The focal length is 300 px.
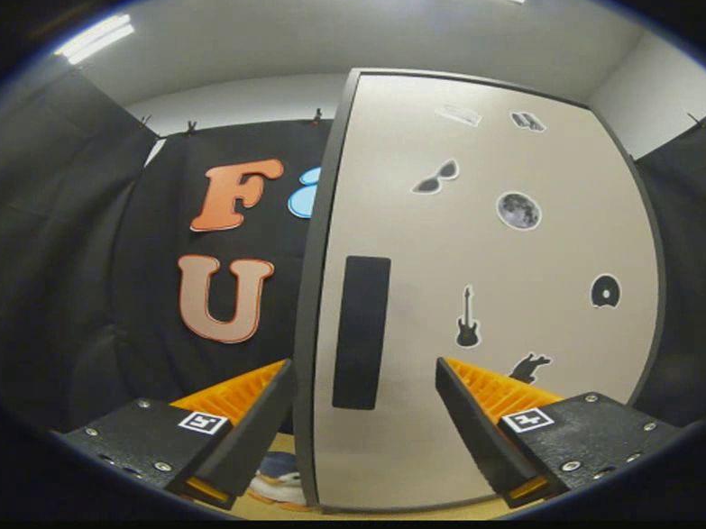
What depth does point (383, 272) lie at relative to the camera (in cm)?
24.5

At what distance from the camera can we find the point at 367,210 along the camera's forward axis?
0.261 meters

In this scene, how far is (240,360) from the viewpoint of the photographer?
69.2 cm

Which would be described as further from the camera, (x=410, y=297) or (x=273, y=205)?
(x=273, y=205)

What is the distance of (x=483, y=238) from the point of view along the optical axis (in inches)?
9.58

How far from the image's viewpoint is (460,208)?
253 millimetres

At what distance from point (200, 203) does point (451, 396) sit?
862 millimetres

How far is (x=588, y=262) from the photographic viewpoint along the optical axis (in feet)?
0.737

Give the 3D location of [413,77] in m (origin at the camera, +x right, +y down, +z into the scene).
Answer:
(0.082, -0.294, 0.314)

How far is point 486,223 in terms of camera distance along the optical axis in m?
0.247

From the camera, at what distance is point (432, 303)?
23.4cm

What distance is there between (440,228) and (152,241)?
32.76 inches

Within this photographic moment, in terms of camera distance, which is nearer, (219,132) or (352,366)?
(352,366)

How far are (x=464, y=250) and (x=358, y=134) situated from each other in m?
0.182

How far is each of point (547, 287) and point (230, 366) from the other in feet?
2.463

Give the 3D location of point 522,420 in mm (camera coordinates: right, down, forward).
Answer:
(51, 56, 65)

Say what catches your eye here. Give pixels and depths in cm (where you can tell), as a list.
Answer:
- penguin (277, 475)
- handle (362, 331): 23.3 cm
- door (507, 300): 22.7 cm

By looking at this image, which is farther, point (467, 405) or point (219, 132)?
point (219, 132)
